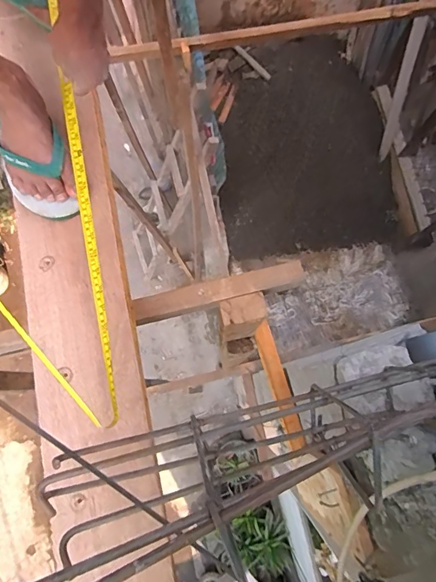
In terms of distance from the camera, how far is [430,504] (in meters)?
0.54

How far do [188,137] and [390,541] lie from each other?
1.65m

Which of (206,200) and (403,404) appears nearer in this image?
(403,404)

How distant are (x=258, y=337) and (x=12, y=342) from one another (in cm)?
52.0

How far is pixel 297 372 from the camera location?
34.33 inches

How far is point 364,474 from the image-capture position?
2.140 feet

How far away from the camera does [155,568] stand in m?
0.58

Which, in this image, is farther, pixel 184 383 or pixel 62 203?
pixel 184 383

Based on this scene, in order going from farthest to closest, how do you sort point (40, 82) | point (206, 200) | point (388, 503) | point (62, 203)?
point (206, 200) > point (40, 82) > point (62, 203) > point (388, 503)

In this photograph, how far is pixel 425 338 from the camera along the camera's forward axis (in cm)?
64.7

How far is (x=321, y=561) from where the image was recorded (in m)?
1.59

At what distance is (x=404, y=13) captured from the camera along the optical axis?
222.7 centimetres

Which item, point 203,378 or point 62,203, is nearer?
point 62,203

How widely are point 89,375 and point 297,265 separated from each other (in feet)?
1.24

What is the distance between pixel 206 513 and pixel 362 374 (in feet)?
1.17

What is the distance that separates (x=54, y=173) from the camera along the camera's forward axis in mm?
640

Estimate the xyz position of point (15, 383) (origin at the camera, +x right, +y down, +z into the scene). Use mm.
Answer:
(-417, 189, 883)

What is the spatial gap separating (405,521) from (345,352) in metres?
0.23

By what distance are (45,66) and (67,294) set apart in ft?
1.33

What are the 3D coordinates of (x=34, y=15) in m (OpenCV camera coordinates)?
(-0.304, -0.457, 0.713)

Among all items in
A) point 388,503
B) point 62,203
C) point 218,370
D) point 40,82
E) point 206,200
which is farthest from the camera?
point 206,200

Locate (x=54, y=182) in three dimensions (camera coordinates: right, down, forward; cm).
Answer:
(-24.5, -16.3, 64.4)

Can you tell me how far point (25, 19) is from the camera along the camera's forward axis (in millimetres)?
737
